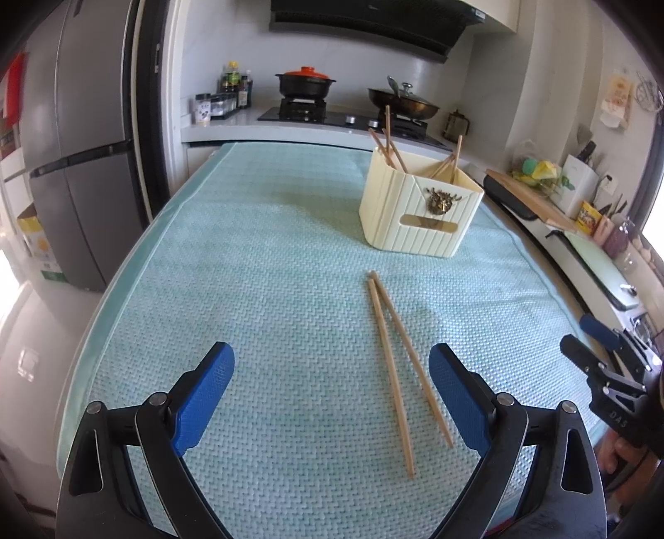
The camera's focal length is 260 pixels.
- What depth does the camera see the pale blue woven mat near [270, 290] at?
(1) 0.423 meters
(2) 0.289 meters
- 2
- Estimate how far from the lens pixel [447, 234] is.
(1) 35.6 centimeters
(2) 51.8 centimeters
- 1
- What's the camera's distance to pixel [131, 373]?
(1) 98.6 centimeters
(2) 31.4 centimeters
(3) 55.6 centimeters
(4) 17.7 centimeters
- 4
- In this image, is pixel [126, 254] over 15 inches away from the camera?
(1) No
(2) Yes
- 2
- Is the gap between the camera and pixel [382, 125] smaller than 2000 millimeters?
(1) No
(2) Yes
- 2
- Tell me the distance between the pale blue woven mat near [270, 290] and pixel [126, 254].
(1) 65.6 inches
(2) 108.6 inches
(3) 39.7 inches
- 3
